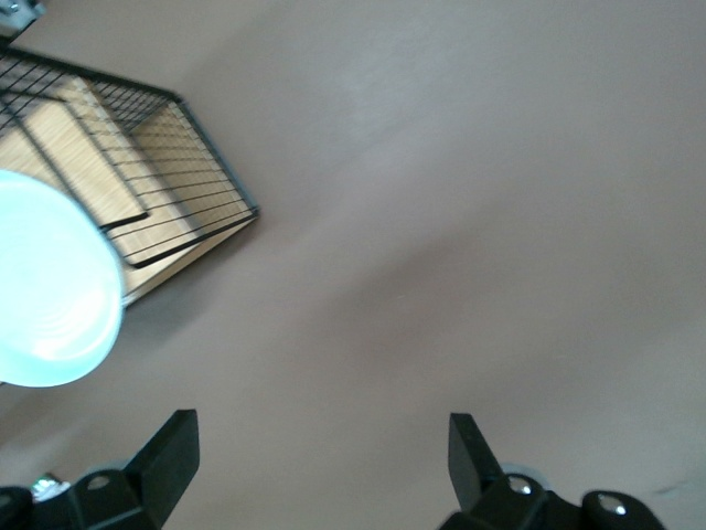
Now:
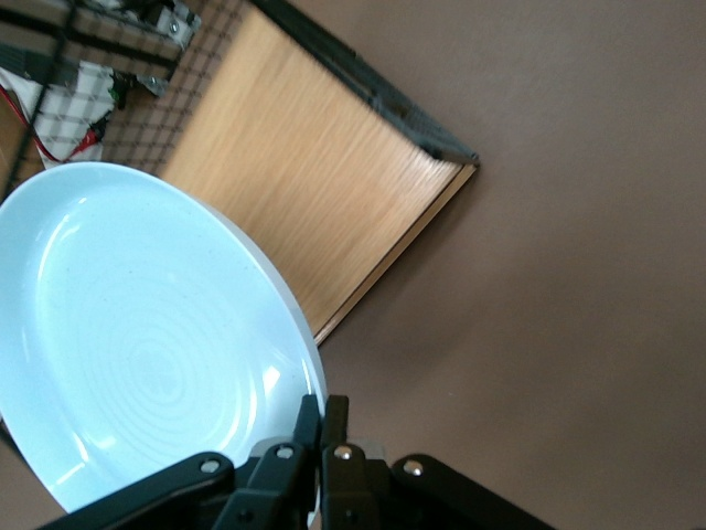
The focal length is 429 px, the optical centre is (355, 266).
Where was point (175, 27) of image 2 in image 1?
[15, 6]
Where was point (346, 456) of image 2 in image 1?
on the gripper
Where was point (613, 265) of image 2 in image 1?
[332, 309]
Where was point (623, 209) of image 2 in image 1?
[345, 274]
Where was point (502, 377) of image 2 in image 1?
[247, 370]
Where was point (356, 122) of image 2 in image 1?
[133, 193]
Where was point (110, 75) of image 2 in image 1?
out of view
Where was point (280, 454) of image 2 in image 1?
on the gripper
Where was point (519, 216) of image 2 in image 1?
[278, 260]
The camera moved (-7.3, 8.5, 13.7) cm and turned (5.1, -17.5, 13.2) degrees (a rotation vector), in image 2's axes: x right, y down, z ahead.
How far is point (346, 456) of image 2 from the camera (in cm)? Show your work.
Same point in image 1: it moves with the camera, so can't triangulate
Estimated depth ~ 11.6 cm
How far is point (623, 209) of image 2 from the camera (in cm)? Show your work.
Same point in image 1: (345, 274)
Lens distortion: small
With the camera's turn undone = (345, 274) rotated by (-5.1, 17.5, -13.2) degrees = (485, 300)
Disparity in x = 485 - 623 = -138 px
Pixels from centre = 485 - 355 = 130 px
Depth = (focal length * move right - pixels from centre * move ahead) / disparity = (429 * (-7.3) - 130 * 13.7) / (-138) = (-3131.7 - 1781) / (-138) = -4912.7 / (-138) = 35.6 cm
